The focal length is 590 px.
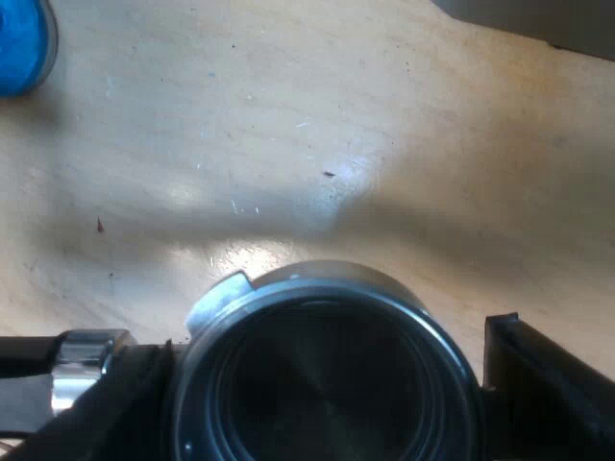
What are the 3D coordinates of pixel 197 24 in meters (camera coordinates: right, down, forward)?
(-0.046, -0.085, 0.231)

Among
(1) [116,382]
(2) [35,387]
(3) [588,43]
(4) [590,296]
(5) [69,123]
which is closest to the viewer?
(1) [116,382]

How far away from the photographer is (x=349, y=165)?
22.9 cm

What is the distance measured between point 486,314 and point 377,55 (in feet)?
0.354

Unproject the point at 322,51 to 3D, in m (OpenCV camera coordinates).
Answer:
(0.002, -0.072, 0.223)

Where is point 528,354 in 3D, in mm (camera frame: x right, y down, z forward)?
(34, 18, 94)

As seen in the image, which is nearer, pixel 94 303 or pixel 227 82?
pixel 227 82

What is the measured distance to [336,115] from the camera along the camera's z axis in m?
0.227

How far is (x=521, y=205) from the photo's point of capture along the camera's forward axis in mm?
220

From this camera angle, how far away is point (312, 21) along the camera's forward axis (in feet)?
0.728

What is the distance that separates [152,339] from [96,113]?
3.92 inches

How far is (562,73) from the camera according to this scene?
0.209 m

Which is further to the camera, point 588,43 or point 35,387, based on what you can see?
point 588,43

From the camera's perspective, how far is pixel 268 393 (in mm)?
126

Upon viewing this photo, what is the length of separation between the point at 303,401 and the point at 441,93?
137 mm

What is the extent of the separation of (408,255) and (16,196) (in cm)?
17.3

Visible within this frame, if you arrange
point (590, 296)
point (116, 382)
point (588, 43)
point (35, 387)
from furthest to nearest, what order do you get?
point (590, 296)
point (588, 43)
point (35, 387)
point (116, 382)

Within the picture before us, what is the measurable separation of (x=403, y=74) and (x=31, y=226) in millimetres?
173

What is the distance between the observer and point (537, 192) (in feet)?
0.715

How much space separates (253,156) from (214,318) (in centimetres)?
14.2

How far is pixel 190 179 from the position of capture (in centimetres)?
24.3

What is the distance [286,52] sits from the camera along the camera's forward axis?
0.741ft

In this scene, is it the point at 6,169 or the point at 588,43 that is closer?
the point at 588,43
